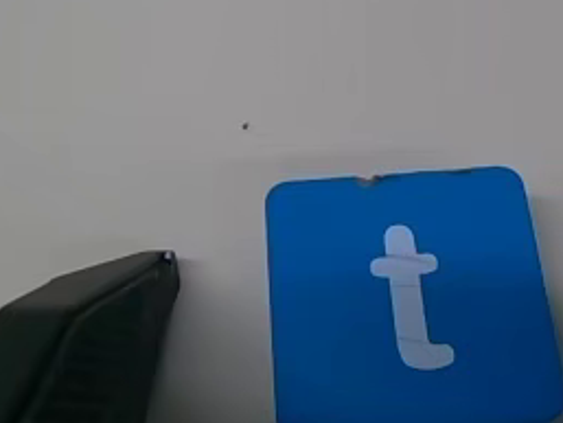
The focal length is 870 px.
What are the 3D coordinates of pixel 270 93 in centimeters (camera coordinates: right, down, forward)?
(-0.1, -1.7, 12.3)

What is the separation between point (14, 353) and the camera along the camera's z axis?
73 mm

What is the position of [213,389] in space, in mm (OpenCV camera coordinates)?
(-8, 21, 107)

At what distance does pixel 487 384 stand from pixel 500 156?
0.119 ft

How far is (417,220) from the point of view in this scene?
0.10 m

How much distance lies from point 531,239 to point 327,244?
24 mm

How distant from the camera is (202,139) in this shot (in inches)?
4.74

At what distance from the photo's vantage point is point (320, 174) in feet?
0.39

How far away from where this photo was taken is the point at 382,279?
0.320ft

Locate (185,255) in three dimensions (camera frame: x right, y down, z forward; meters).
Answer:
(-0.012, 0.006, 0.114)

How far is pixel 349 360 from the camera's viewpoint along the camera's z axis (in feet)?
0.31

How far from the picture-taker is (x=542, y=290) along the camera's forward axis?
0.10 metres

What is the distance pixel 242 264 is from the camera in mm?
113

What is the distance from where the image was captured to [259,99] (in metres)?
0.12
